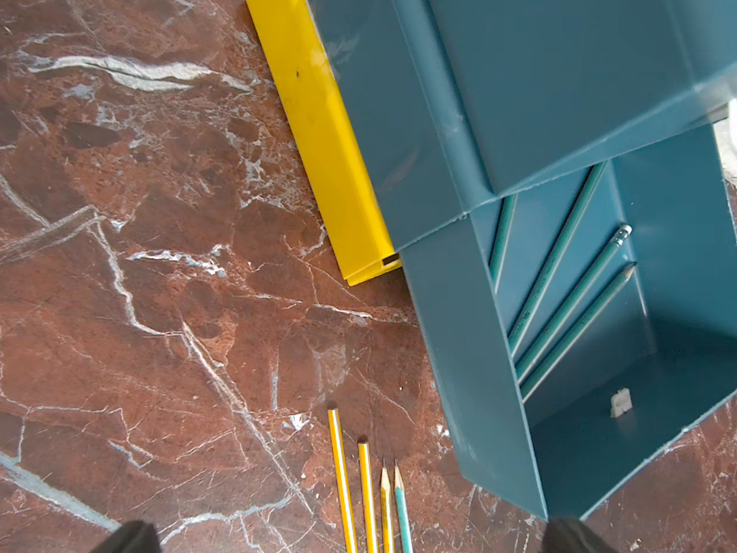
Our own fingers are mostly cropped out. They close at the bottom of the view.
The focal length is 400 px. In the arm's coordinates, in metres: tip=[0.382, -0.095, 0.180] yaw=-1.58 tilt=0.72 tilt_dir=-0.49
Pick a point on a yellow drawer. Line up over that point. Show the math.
Yellow drawer: pixel (319, 144)
Spot straight below the gripper: (248, 441)
Gap right in the image ≈ 0.027 m
Gap up in the image ≈ 0.163 m
Image right, in the arm's axes = (cos(yaw), sin(yaw)) = (cos(-1.58), sin(-1.58)) = (-0.009, -1.000)
Image up, in the arm's axes = (-sin(yaw), cos(yaw)) = (1.000, -0.009)
Move = gap right × image right + gap up × image up = 0.027 × (-0.009, -1.000) + 0.163 × (1.000, -0.009) = (0.163, -0.028) m
Target = tip + move = (0.382, -0.095) + (0.163, -0.028) = (0.545, -0.123) m
Distance to move = √(0.163² + (-0.028)²) = 0.165 m
Lined up already (within 0.02 m)? 0.165 ≥ 0.02, so no
